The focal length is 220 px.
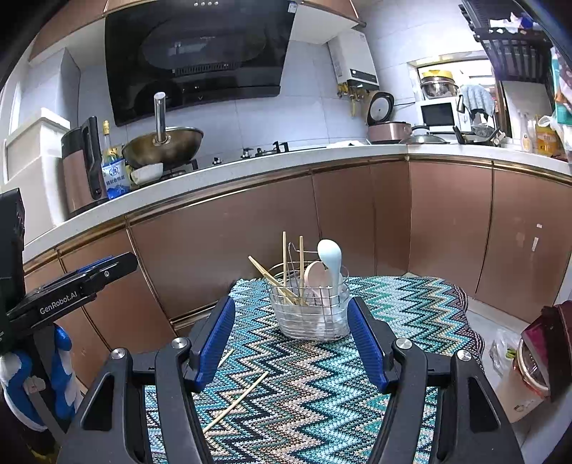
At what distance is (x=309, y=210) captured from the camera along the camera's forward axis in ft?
2.325

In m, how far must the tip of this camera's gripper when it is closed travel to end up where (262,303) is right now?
0.418

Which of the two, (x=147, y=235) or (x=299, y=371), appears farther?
(x=147, y=235)

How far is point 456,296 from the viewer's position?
387 mm

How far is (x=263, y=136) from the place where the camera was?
3.669ft

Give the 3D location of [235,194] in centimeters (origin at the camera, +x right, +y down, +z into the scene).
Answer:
(-15.0, -13.1, 57.5)

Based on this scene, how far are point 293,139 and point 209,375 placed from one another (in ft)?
4.313

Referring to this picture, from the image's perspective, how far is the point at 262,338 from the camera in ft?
1.353

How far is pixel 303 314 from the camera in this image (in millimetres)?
361

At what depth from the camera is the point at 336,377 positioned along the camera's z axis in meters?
0.299

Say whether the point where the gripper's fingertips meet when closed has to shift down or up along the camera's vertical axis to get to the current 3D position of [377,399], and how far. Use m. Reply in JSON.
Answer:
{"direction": "down", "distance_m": 0.189}

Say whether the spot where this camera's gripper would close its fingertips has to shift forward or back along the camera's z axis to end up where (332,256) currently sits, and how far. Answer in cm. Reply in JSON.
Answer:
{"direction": "forward", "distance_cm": 22.0}

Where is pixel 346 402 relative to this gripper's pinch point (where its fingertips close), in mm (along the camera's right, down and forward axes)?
(79, 195, 121)

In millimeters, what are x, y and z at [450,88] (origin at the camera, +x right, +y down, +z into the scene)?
(1044, -1015, 878)

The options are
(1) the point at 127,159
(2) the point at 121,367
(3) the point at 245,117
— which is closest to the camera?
(2) the point at 121,367

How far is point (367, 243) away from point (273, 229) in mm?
447

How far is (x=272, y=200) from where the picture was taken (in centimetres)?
63.4

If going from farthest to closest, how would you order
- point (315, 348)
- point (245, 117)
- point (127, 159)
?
1. point (245, 117)
2. point (127, 159)
3. point (315, 348)

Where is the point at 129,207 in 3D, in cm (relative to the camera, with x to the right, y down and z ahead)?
(-40.0, -8.7, 43.2)

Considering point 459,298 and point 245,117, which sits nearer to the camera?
point 459,298

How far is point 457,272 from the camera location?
2.794 feet

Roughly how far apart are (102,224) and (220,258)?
0.350 metres

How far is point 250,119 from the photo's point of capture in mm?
1055

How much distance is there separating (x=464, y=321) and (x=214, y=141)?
121.6 cm

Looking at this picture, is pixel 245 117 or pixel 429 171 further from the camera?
pixel 245 117

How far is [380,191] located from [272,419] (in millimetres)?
880

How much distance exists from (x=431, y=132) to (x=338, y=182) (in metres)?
1.034
